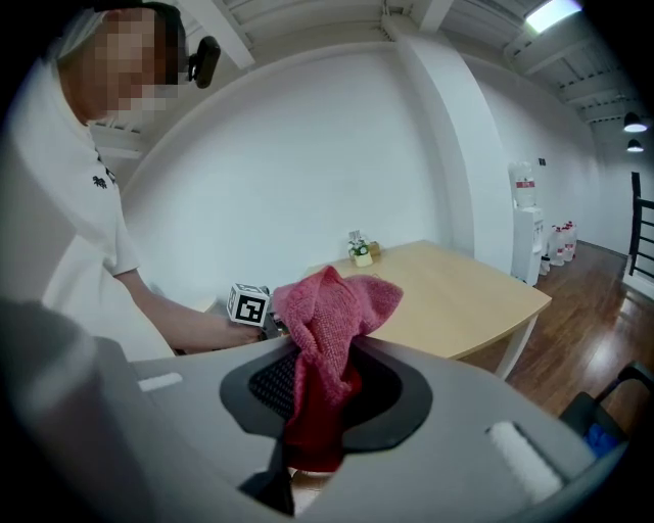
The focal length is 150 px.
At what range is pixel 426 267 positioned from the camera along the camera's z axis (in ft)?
2.277

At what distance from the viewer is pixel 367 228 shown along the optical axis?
3.810 feet

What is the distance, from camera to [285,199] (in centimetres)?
114.7

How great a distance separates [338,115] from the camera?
0.930m

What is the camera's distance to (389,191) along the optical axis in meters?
1.070

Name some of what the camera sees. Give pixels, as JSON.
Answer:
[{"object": "pink-red cloth", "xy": [332, 318]}]

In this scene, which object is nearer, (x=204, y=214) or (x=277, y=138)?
(x=277, y=138)

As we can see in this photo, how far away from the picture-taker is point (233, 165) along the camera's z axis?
3.574 ft

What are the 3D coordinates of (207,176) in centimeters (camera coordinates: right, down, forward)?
(-112.6, -77.8, 112.2)

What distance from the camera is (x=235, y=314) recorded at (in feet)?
0.864

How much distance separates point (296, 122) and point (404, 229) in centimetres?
120.5

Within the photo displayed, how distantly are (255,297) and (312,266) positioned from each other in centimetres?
100.4

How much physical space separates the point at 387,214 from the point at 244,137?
4.453ft

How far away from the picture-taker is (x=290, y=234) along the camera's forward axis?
4.010 feet

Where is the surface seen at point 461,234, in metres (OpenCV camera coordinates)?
(1.053, -0.199, 0.997)

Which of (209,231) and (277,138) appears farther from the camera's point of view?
(209,231)

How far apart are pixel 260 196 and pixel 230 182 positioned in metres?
0.333

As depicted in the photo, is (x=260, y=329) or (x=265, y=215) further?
(x=265, y=215)
